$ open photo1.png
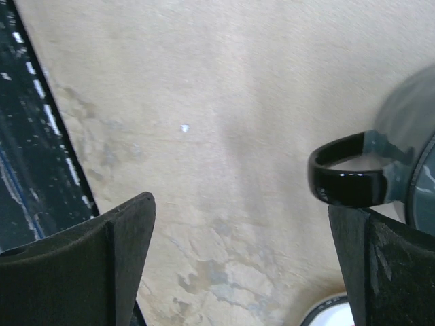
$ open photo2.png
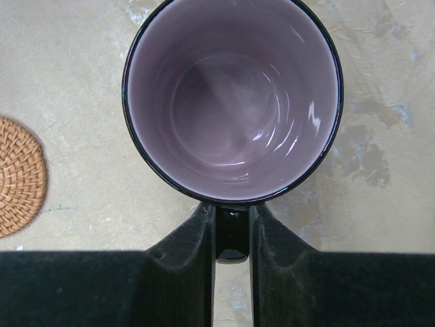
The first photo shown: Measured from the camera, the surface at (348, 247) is 11.6 cm away.
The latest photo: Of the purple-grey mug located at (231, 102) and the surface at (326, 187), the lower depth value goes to the purple-grey mug located at (231, 102).
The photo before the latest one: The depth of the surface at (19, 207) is 27.2 cm.
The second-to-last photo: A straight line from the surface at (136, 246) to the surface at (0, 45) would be 19.7 cm long.
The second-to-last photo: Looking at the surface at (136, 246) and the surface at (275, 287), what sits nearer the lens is the surface at (136, 246).
